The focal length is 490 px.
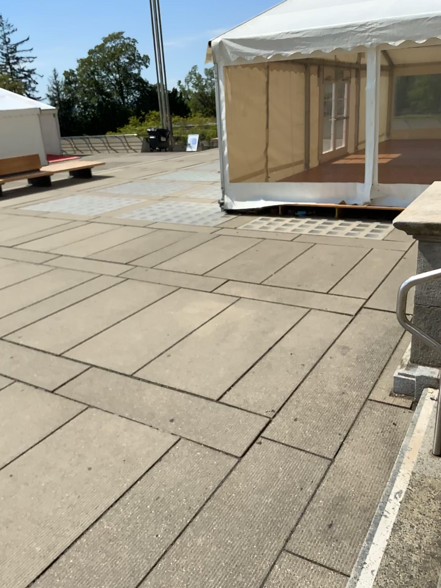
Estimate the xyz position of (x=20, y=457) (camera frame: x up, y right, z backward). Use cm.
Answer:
(-96, -113, -280)

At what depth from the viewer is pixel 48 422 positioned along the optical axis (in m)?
3.11

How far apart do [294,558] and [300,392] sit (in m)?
1.28

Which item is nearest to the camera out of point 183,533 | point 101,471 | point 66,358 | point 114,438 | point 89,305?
point 183,533

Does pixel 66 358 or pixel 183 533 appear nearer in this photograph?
pixel 183 533

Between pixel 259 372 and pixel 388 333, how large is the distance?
3.93 ft

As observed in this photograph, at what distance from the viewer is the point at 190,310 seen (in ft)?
15.1

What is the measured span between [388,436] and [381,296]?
83.1 inches

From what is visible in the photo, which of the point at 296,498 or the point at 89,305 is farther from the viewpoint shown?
the point at 89,305

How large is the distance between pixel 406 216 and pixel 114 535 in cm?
220

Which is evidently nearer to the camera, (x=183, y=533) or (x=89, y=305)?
(x=183, y=533)

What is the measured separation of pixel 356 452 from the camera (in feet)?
8.72

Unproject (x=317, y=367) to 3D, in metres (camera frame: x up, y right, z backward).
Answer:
(-0.57, 0.70, -3.53)

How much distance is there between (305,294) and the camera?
480 cm

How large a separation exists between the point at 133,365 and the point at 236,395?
91cm

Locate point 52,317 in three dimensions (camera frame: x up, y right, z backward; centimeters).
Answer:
(-28, -159, -472)

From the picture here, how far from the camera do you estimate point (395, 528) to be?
6.64 ft

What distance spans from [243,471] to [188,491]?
0.31 m

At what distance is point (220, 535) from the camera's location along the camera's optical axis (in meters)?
2.21

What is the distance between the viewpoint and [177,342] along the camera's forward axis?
4027mm

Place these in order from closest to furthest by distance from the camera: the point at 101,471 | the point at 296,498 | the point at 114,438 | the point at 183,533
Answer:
the point at 183,533
the point at 296,498
the point at 101,471
the point at 114,438

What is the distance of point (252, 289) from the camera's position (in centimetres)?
498

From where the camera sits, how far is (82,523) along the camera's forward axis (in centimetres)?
231
